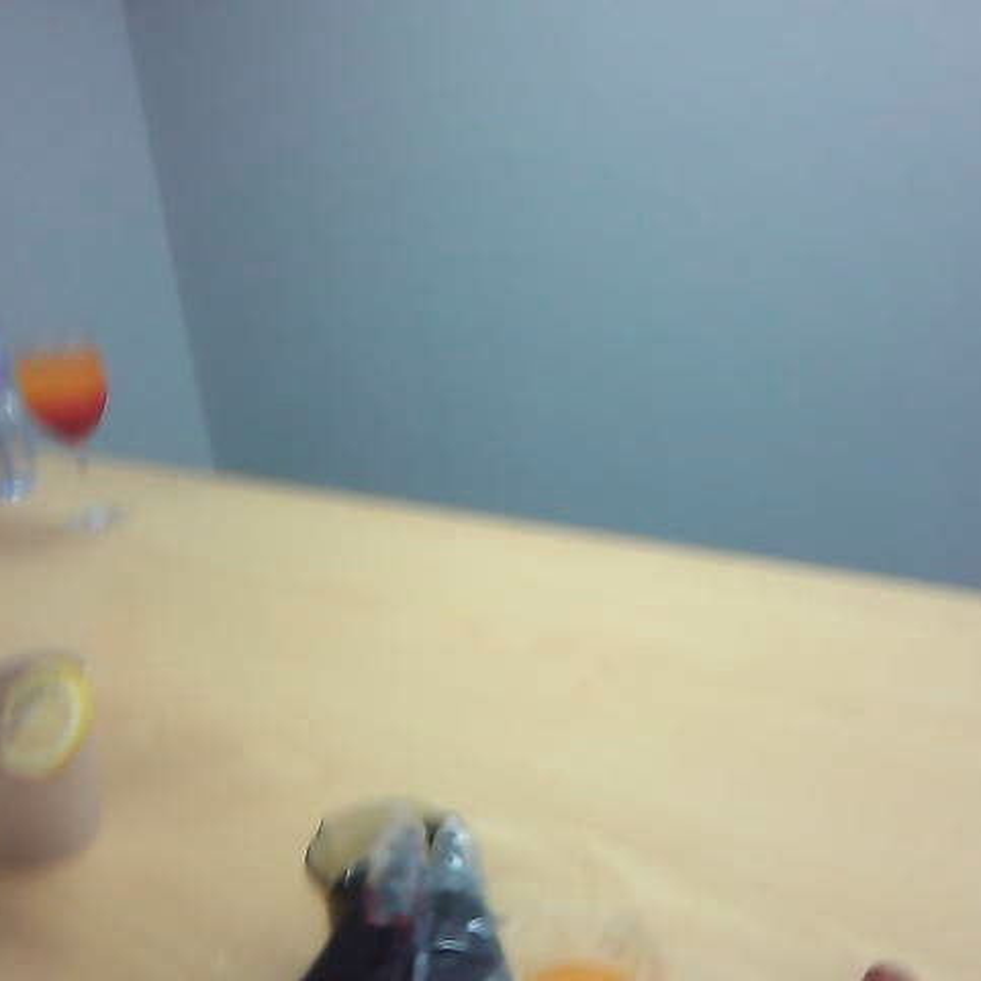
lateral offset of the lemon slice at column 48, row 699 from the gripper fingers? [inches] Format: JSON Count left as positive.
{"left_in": 8.6}

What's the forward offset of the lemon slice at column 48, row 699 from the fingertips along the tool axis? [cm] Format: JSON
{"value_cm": 26.0}

